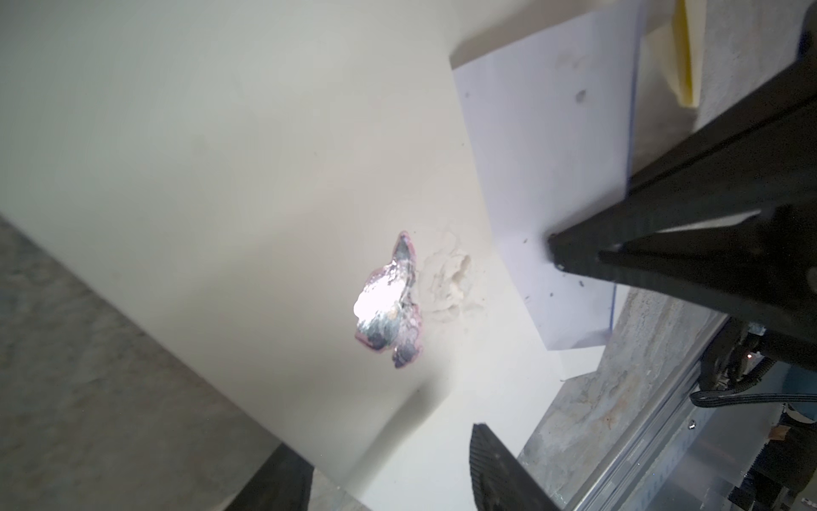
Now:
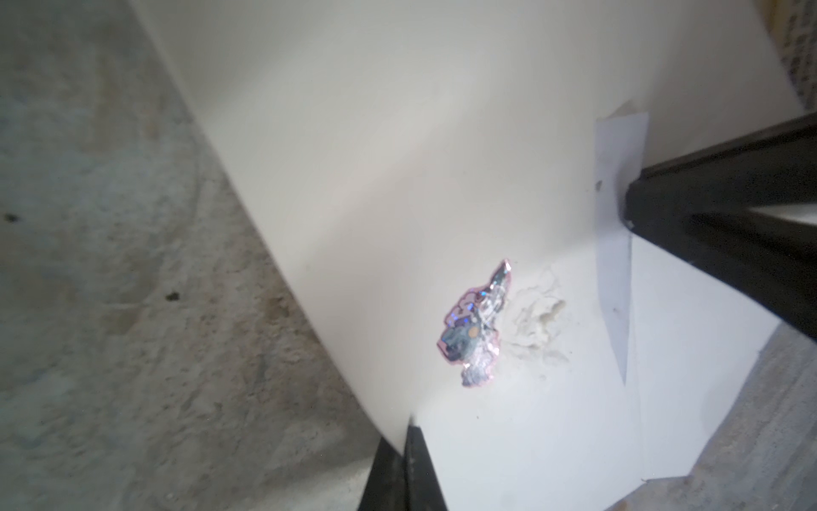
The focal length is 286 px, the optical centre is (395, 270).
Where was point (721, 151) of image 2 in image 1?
moved
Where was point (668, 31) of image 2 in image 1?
out of view
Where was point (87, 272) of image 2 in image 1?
out of view
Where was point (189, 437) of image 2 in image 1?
out of view
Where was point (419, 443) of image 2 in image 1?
on the gripper
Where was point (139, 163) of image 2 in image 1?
out of view
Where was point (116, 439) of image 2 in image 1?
out of view
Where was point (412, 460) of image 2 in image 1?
on the gripper
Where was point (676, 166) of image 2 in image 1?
moved
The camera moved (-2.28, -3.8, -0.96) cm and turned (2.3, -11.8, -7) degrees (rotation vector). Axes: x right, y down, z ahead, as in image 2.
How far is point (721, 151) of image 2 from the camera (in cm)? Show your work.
In image 1: it moved, so can't triangulate
Depth ~ 7.1 cm
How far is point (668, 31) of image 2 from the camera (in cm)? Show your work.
In image 1: out of view, so can't triangulate
Depth ~ 7.8 cm
